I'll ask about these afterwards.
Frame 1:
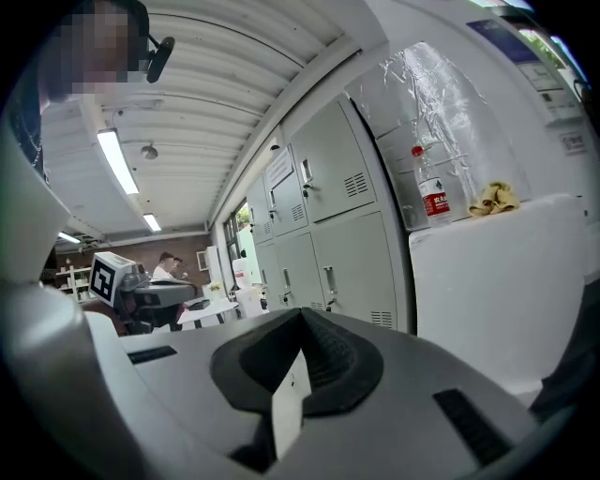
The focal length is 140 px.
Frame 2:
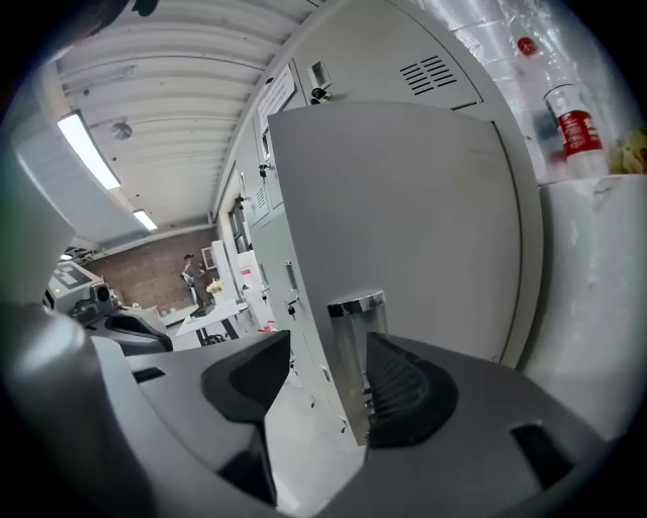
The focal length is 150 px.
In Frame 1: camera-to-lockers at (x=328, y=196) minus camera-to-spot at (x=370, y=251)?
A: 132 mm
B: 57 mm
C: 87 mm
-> C: 87 mm
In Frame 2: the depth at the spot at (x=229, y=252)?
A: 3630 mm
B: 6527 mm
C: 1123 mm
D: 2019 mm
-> A: 3630 mm
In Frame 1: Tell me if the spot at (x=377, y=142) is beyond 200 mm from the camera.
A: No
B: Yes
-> B: Yes
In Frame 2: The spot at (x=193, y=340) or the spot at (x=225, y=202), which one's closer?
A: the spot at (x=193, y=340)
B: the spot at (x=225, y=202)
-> A: the spot at (x=193, y=340)
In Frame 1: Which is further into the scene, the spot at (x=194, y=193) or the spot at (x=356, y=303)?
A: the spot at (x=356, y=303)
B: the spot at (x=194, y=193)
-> B: the spot at (x=194, y=193)
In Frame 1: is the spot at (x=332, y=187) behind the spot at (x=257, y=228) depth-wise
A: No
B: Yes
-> A: No
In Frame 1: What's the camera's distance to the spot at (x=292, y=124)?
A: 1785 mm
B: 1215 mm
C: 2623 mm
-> B: 1215 mm
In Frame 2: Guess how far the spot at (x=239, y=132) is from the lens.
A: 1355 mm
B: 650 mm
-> A: 1355 mm
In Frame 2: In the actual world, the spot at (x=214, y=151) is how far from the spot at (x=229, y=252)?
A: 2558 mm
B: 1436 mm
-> A: 2558 mm
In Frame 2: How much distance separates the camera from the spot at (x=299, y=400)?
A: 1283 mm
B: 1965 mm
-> A: 1283 mm
